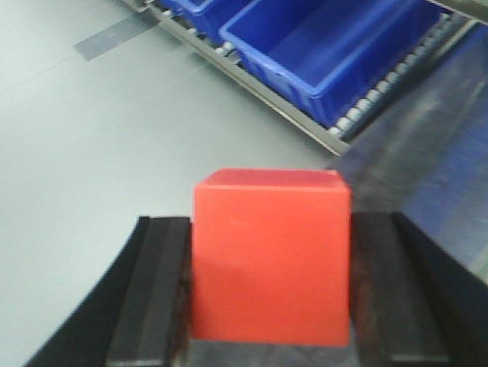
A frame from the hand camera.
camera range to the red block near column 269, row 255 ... 11 cm
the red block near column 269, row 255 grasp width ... 3 cm
